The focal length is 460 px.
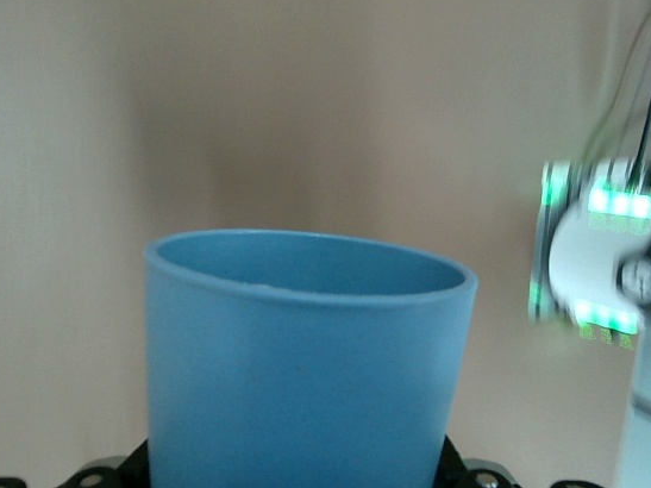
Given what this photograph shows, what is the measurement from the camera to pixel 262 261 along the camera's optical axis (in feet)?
0.499

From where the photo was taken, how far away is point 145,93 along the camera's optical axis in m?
0.353

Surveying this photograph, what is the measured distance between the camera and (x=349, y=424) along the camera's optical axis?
0.295 ft

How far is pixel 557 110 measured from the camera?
529mm

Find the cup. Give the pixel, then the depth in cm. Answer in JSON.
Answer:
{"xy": [301, 373], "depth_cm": 8.5}

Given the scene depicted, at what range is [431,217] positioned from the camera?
0.487 metres

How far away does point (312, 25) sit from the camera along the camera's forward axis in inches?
15.52

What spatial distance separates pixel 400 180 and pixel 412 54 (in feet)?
0.394

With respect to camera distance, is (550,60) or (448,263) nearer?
(448,263)

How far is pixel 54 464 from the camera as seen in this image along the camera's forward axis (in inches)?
15.10

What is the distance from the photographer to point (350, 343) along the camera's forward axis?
85mm

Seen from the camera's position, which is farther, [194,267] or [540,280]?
[540,280]

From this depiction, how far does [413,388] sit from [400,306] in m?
0.021

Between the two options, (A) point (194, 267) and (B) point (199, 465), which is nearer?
(B) point (199, 465)

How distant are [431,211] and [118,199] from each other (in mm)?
300

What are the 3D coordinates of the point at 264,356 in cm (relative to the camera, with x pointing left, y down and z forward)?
(1.1, 2.1, 8.5)

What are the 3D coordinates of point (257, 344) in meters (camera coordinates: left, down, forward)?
(0.012, 0.018, 0.084)

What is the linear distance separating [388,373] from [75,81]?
34.1 cm
